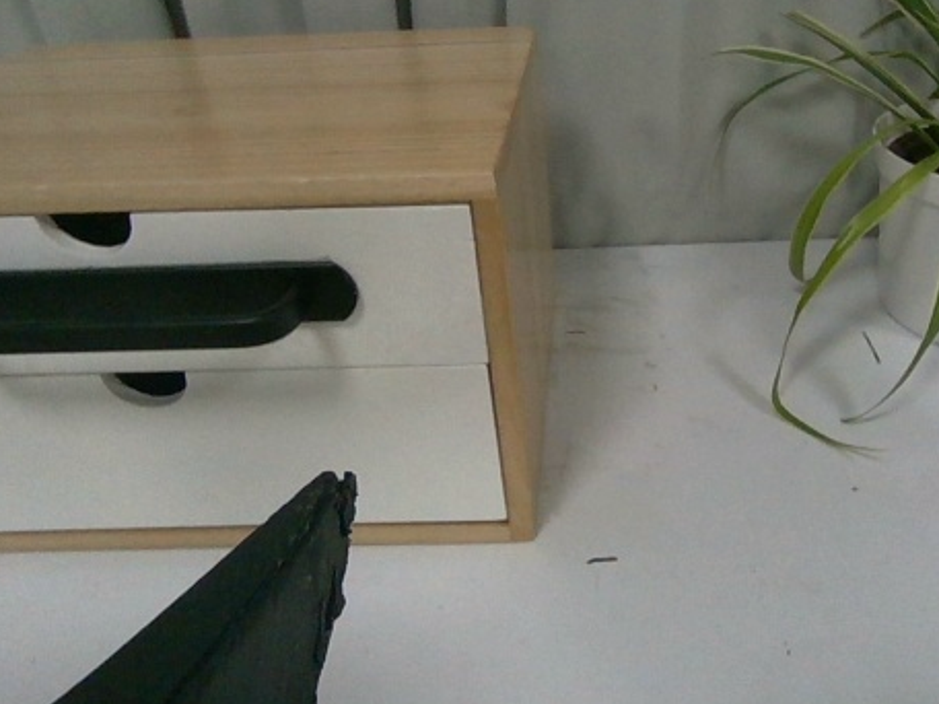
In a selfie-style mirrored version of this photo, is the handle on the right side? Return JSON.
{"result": "yes"}
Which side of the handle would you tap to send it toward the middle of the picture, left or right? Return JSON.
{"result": "left"}
